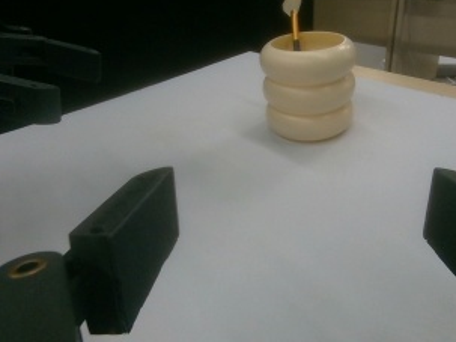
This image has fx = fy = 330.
**Would turning the camera left swing it toward or away from the cream holder located at (x=309, y=82)?**
away from

**If a printed copy of the photo were rotated by 180 degrees once, where would the cream holder located at (x=309, y=82) be, right or left?**
left

